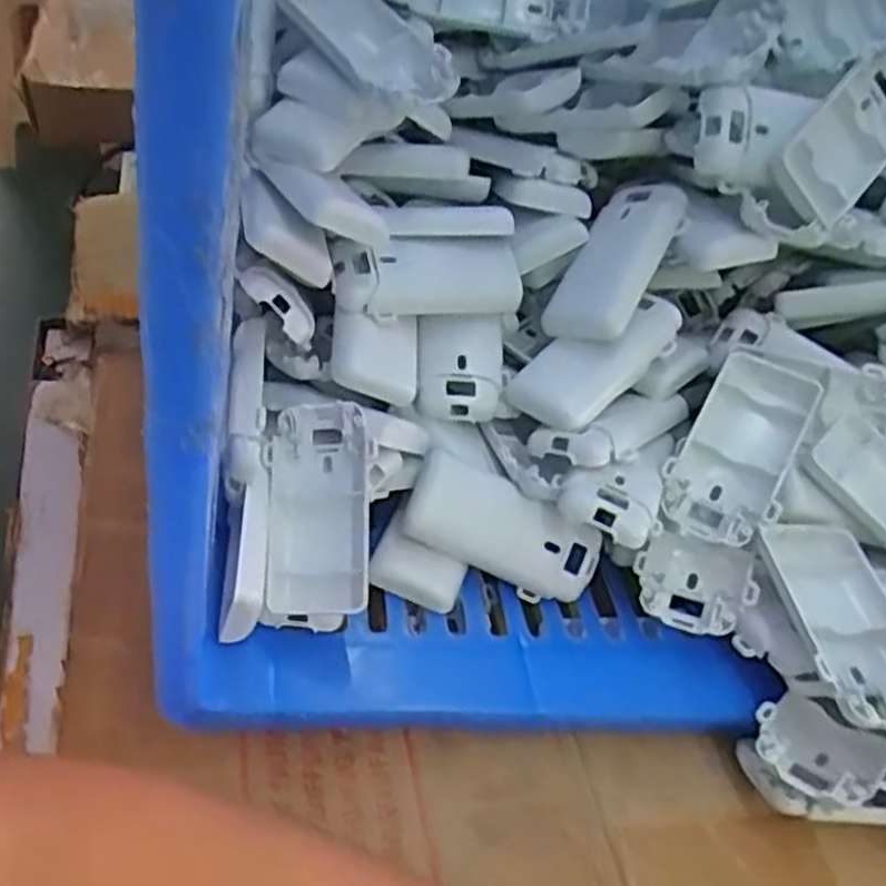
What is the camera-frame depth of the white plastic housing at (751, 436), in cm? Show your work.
Edge pixels: (771, 362), (700, 540)
Physical size parallel to the image plane ≈ 9.4 cm
Apparent size = √((771 - 700)² + (540 - 362)²) = 192 px
Focal length ≈ 840 px
Distance from the camera = focal length · physical size / apparent size = 840 · 9.4 / 192 = 41.1 cm
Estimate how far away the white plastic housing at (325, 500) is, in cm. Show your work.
Edge pixels: (312, 404), (308, 625)
Physical size parallel to the image plane ≈ 9.9 cm
Apparent size = √((312 - 308)² + (625 - 404)²) = 221 px
Distance from the camera = focal length · physical size / apparent size = 840 · 9.9 / 221 = 37.6 cm
